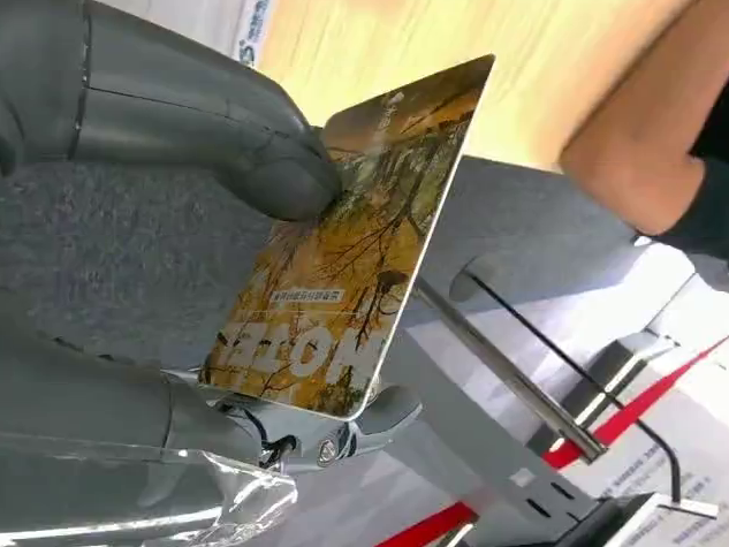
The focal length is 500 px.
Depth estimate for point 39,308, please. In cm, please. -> Approx. 105.0 centimeters
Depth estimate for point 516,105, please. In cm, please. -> Approx. 43.9 centimeters
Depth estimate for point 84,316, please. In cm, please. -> Approx. 113.3 centimeters
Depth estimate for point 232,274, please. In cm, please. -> Approx. 134.2 centimeters
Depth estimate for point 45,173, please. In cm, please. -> Approx. 88.4 centimeters
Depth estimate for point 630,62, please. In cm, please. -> Approx. 50.3 centimeters
